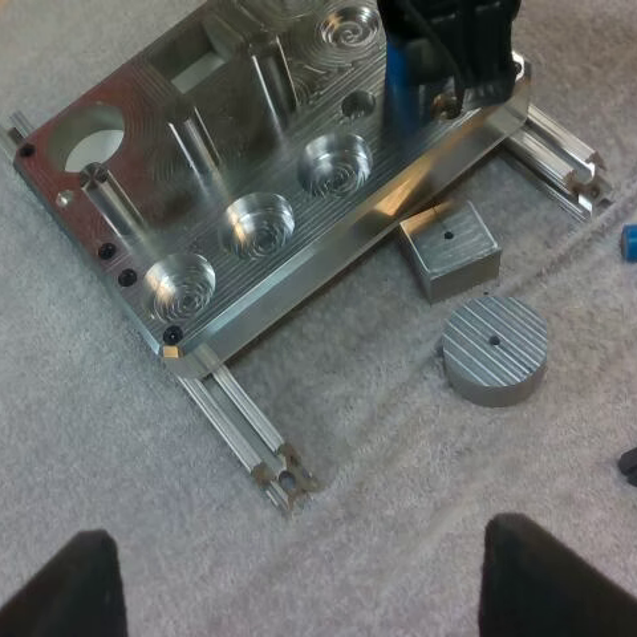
<question>Does the grey disc fit in 10 cm of space side to side? Return JSON.</question>
<answer>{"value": true}</answer>
<question>What's the distance from my viewpoint to the grey disc in centimeters? Return JSON.</question>
<answer>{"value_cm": 40}</answer>
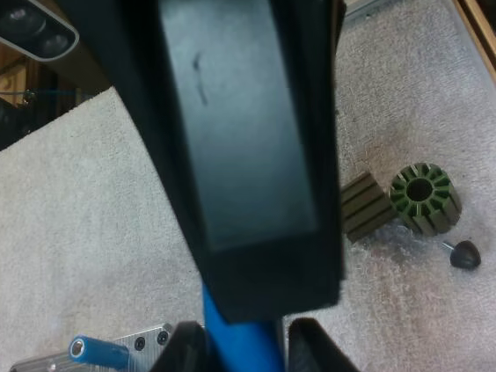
<question>Does the green slotted rotor at (424, 199) fit in 2 cm of space side to side? Return JSON.</question>
<answer>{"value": false}</answer>
<question>What's the distance from my viewpoint to the green slotted rotor at (424, 199) in centimeters? Return JSON.</question>
<answer>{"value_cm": 36}</answer>
